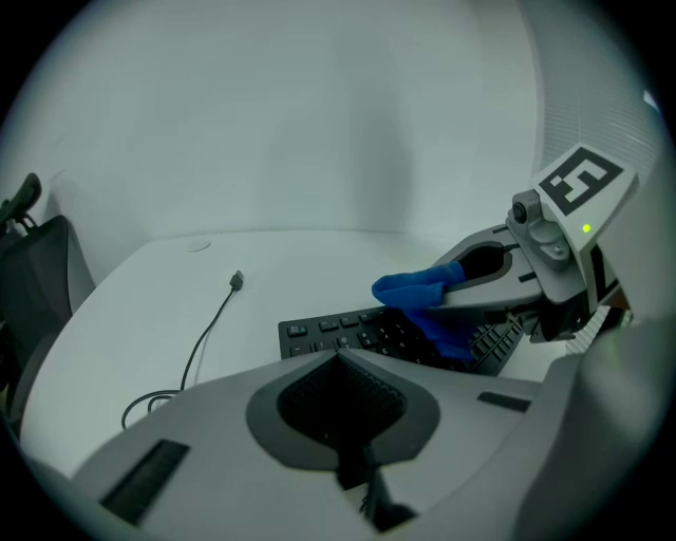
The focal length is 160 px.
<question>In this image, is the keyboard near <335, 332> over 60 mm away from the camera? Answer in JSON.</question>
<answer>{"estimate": true}</answer>
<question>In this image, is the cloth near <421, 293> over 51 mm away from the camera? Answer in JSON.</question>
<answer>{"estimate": true}</answer>
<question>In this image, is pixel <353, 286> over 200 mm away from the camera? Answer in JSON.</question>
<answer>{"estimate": true}</answer>
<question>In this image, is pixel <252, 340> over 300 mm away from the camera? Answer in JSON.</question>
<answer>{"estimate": false}</answer>
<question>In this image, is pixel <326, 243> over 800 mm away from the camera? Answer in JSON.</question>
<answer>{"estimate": false}</answer>
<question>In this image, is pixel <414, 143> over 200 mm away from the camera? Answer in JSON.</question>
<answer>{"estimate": true}</answer>
